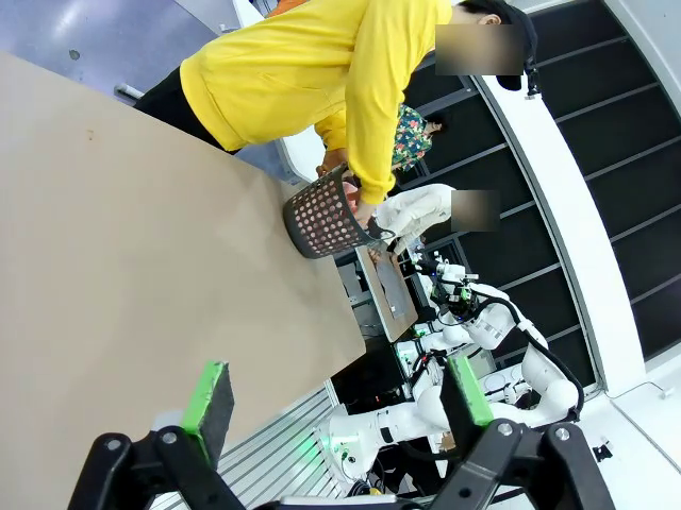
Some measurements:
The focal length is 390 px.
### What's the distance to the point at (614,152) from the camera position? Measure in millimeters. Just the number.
3880

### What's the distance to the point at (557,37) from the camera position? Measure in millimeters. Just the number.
4089

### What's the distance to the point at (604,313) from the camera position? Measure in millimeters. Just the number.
3929

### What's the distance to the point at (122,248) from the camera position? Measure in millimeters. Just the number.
479

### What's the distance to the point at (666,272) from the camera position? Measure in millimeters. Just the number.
3624

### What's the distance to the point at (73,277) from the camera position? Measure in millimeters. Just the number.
384

